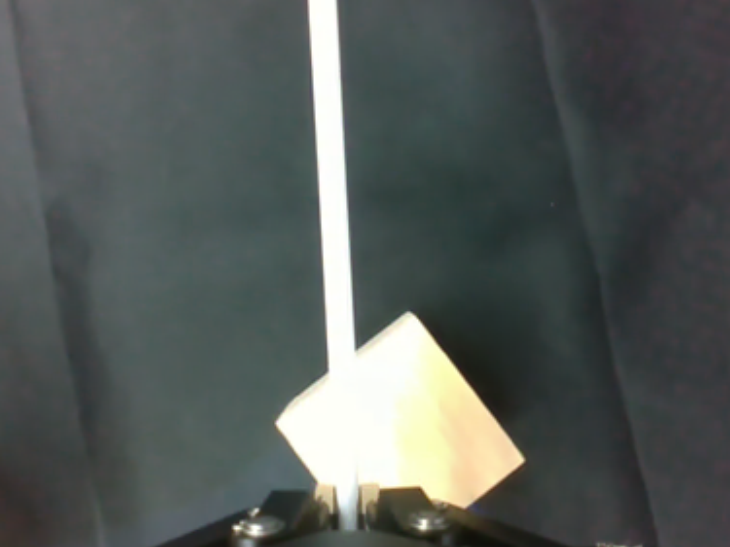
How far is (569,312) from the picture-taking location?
0.348m

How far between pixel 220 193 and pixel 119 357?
76 mm

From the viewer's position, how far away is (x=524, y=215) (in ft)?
1.145

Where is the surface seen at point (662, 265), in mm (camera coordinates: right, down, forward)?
(118, -3, 348)

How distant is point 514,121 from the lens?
1.151 ft

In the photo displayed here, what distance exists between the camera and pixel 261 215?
0.349m

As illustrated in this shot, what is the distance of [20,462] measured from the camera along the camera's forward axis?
344 millimetres

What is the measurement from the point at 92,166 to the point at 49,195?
0.067 ft

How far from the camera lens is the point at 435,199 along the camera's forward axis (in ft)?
1.146

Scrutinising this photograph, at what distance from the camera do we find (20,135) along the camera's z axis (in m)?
0.349

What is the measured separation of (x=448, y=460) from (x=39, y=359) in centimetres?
16.7

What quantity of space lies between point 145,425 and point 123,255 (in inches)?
2.64

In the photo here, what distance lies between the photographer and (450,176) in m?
0.350

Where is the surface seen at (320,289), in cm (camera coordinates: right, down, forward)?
(-1.8, 0.6, 34.5)

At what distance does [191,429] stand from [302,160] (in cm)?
11.5

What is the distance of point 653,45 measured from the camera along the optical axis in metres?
0.352

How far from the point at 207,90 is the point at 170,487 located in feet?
0.516

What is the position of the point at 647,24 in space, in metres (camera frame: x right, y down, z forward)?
(0.113, -0.100, 0.352)
